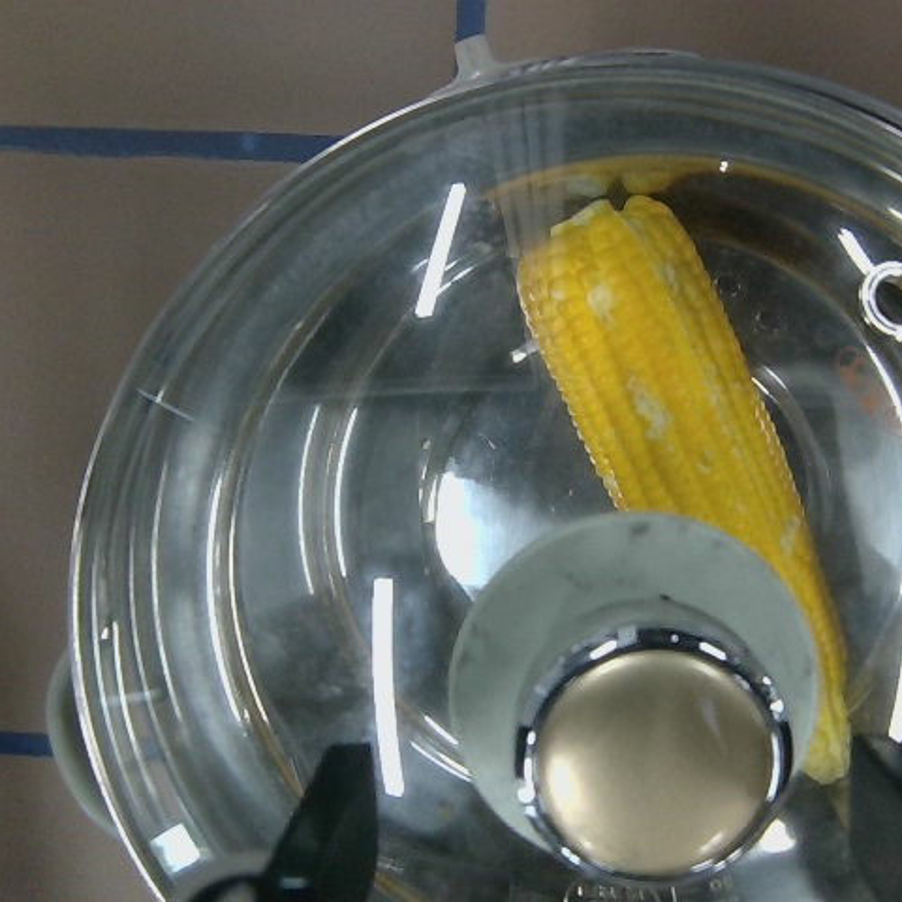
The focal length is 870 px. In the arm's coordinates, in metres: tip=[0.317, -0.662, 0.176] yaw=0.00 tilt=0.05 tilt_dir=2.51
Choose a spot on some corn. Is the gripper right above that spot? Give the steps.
Corn: pixel (637, 342)
Spot straight below the gripper: (607, 765)
Gap right in the picture ≈ 0.012 m
Gap up in the picture ≈ 0.080 m
Picture right, in the arm's axes = (cos(yaw), sin(yaw)) = (cos(0.00), sin(0.00)) = (1.000, 0.000)
Picture up, in the arm's axes = (-sin(yaw), cos(yaw)) = (0.000, 1.000)
Move = gap right × picture right + gap up × picture up = 0.012 × (1.000, 0.000) + 0.080 × (0.000, 1.000) = (0.012, 0.080) m
New position = tip + move = (0.317, -0.662) + (0.012, 0.080) = (0.329, -0.582) m
Length of the move = √(0.012² + 0.080²) = 0.081 m
Lined up (within 0.02 m)? 0.081 ≥ 0.02, so no
